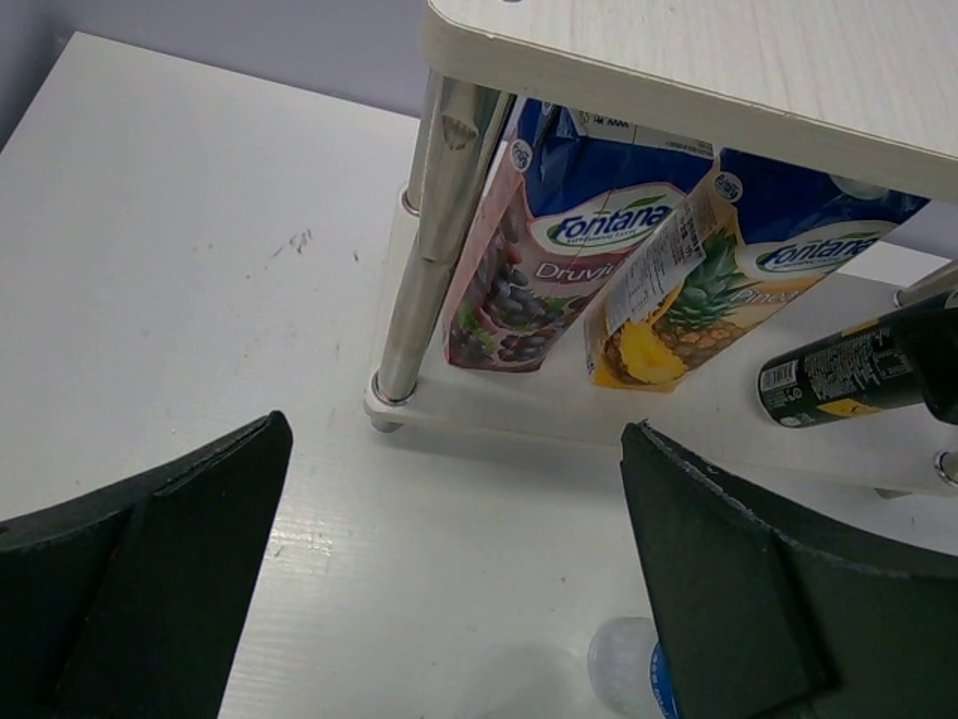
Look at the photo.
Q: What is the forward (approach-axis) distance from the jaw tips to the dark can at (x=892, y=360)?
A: 14.0 centimeters from the fingertips.
